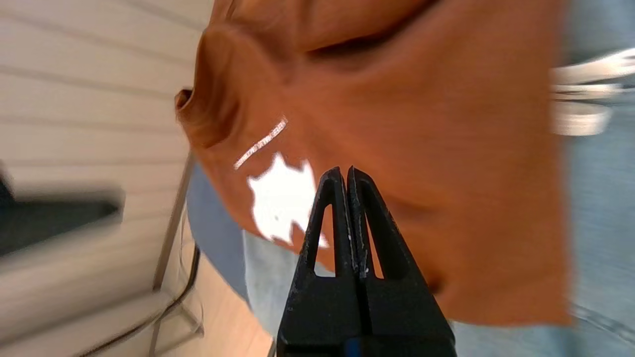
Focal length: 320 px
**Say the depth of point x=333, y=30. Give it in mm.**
About 198 mm

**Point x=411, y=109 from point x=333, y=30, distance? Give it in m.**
About 0.072 m

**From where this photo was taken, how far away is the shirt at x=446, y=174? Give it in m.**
About 0.170 m

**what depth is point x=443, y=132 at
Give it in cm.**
About 16.8 cm

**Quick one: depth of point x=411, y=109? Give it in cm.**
About 17.4 cm

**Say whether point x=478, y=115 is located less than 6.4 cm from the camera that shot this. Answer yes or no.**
No

